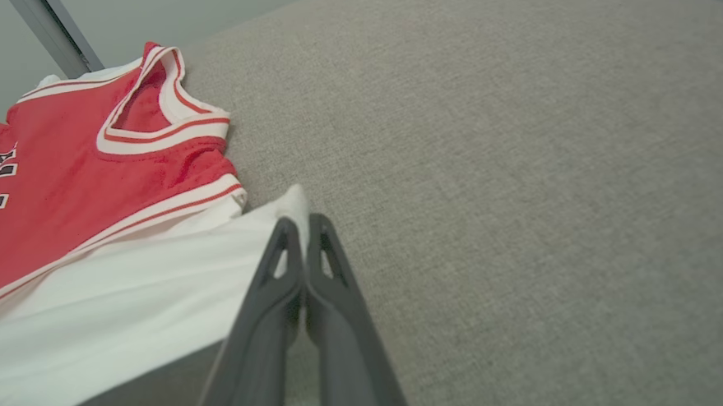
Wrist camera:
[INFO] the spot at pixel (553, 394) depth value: 12.1 cm.
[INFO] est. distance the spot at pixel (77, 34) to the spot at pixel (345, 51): 57.0 cm.
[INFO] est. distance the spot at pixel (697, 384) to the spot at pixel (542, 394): 4.0 cm.
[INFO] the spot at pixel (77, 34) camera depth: 59.2 cm.
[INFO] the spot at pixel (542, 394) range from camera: 12.2 cm.
